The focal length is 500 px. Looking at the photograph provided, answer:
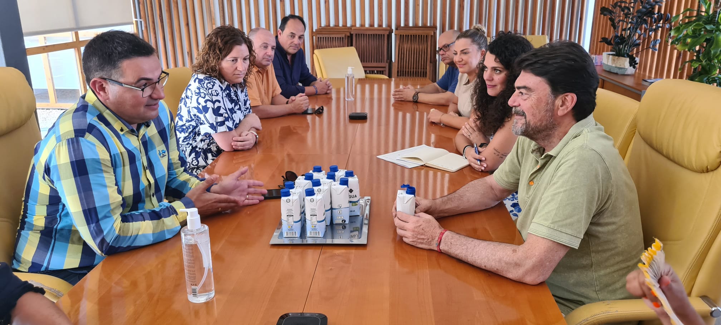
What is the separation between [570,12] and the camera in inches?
280

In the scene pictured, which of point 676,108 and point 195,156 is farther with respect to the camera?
point 195,156

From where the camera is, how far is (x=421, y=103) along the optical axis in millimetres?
3945

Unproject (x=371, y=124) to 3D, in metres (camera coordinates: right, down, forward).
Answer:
(0.07, -0.25, 3.22)

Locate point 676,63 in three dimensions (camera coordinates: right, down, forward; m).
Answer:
(3.21, -1.01, 5.06)

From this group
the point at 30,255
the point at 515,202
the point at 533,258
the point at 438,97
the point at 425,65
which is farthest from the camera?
the point at 425,65

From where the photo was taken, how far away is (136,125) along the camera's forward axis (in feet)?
5.72

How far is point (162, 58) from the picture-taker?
758cm

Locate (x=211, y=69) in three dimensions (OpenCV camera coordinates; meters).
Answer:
(-0.83, -0.52, 2.77)

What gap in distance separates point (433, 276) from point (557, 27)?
6770 millimetres

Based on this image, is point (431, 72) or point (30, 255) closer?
point (30, 255)

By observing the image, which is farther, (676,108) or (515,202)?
(515,202)

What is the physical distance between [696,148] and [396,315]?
107 centimetres

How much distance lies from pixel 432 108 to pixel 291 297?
262 centimetres

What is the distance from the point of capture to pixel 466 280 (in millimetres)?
1362

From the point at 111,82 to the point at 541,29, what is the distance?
266 inches

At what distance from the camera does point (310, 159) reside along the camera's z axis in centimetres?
244

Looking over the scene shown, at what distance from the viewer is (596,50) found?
6.93 metres

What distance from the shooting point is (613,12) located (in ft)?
17.1

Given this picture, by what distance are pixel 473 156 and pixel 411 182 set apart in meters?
0.40

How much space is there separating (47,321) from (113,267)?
1.16 ft

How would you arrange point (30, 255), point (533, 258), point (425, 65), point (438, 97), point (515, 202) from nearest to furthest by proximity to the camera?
1. point (533, 258)
2. point (30, 255)
3. point (515, 202)
4. point (438, 97)
5. point (425, 65)

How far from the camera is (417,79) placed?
503cm
